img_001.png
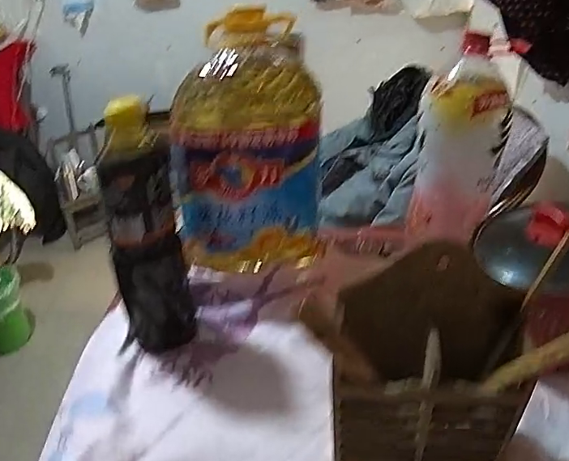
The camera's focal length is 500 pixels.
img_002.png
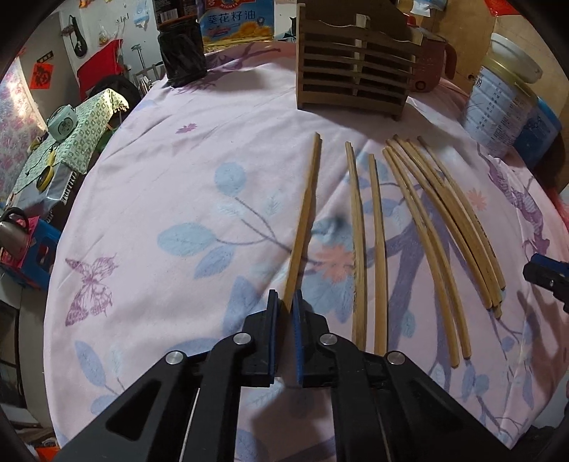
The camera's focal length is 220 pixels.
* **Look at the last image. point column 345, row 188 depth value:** 17.2 cm
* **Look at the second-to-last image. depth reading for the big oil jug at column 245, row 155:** 51.3 cm
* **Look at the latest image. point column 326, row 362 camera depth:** 6.8 cm
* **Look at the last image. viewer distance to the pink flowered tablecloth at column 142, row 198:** 16.3 cm
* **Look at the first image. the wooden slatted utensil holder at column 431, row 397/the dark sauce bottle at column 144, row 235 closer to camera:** the wooden slatted utensil holder
